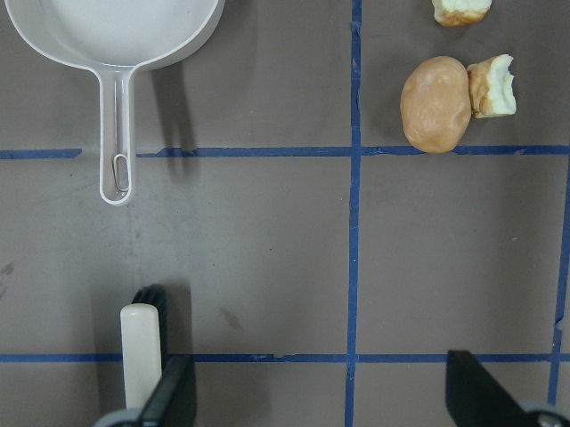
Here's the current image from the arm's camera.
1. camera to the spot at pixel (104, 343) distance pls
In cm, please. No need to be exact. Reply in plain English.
The distance between the lens and the spot at pixel (104, 343) is 48 cm.
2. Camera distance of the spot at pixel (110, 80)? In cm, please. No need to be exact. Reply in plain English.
The spot at pixel (110, 80) appears at a camera distance of 39 cm.
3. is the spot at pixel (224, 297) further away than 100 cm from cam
no
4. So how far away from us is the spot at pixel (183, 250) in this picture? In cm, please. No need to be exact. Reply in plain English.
As far as I can tell, the spot at pixel (183, 250) is 47 cm from the camera.
